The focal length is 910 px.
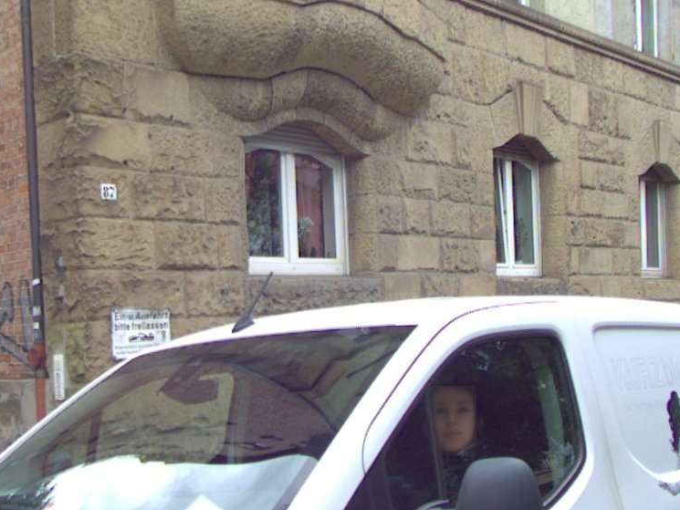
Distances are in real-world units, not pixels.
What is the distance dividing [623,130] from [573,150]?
152 cm

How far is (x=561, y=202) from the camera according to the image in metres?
12.7

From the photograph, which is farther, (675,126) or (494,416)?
(675,126)

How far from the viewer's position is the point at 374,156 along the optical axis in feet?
31.6

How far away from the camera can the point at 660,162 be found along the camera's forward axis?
15566 mm

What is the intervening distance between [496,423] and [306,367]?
0.66 meters

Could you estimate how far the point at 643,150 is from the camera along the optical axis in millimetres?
14582

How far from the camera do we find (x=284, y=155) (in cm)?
903

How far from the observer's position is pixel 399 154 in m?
9.96

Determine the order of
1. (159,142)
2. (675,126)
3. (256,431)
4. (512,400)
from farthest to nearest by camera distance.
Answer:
(675,126), (159,142), (256,431), (512,400)

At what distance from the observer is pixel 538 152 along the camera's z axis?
12.7m

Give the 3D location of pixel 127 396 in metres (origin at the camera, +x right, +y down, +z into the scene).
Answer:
(-0.81, 0.51, 3.33)

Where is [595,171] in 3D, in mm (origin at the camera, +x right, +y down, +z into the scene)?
(3412, -1056, 13278)

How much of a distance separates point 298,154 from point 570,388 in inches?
275

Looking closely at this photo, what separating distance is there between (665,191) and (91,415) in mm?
14093

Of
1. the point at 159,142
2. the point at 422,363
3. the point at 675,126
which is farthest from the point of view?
the point at 675,126

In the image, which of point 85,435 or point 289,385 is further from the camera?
point 289,385

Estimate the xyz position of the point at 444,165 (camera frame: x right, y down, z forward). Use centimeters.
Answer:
(112, -93, 1057)

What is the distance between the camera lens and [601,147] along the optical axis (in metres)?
13.5

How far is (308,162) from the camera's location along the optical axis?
32.2 feet

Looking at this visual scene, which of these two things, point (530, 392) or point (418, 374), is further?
point (530, 392)

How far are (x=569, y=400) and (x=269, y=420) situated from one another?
141cm

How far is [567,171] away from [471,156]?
2.31m
